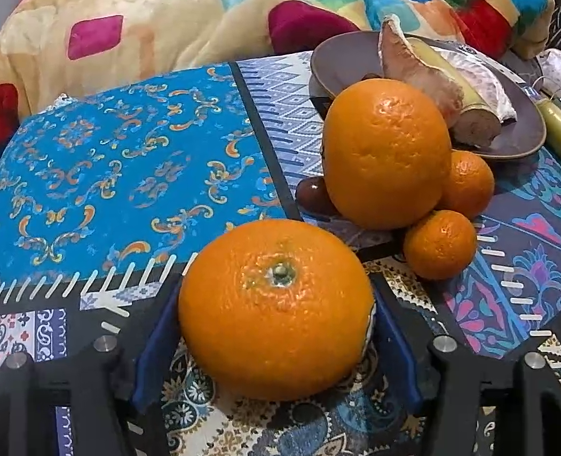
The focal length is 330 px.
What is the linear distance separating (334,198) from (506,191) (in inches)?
4.85

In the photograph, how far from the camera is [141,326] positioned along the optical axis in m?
0.084

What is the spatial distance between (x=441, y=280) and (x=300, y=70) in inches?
7.78

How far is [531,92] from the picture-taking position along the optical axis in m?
0.255

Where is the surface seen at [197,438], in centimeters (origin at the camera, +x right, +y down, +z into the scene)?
(-2.9, 7.6, 9.7)

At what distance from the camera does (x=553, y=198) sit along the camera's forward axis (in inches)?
6.63

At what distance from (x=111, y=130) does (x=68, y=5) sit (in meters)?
0.444

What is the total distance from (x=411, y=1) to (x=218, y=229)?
640mm

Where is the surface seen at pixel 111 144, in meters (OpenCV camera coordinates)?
(-0.112, -0.053, 0.191)

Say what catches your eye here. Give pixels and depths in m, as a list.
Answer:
- patchwork cloth (126, 171): 0.176 m
- dark red fruit (310, 195): 0.158 m
- large orange (276, 310): 0.085 m

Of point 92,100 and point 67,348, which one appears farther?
point 92,100

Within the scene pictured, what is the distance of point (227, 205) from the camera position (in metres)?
0.163

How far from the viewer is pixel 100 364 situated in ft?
0.217

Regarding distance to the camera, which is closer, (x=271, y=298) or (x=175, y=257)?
(x=271, y=298)

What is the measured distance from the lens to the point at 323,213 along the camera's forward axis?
0.523 ft

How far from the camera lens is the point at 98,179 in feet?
0.566

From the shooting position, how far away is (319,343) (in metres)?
0.084

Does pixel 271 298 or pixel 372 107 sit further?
pixel 372 107
